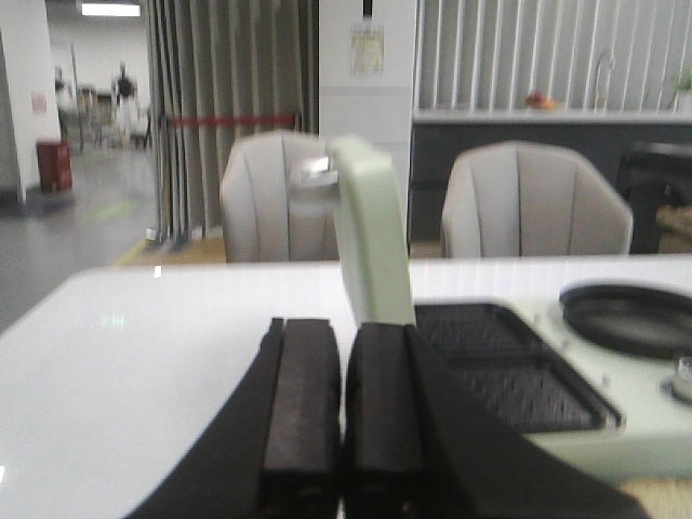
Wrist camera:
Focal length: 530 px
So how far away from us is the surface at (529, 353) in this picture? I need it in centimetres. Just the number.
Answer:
47.6
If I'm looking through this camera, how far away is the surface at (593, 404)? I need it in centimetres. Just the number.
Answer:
40.2
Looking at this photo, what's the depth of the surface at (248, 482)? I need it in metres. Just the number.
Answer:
0.068
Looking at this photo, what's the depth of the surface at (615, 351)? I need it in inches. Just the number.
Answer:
18.9
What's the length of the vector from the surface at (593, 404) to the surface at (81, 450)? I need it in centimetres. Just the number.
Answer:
40.8
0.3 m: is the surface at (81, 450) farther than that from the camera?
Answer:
Yep.
